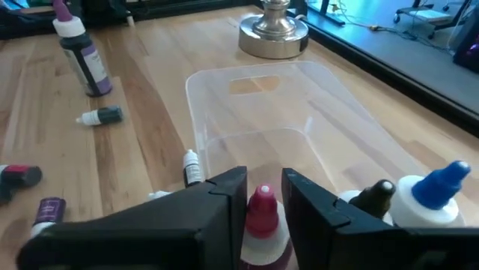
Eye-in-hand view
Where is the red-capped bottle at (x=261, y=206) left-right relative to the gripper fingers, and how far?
left 0.4 cm
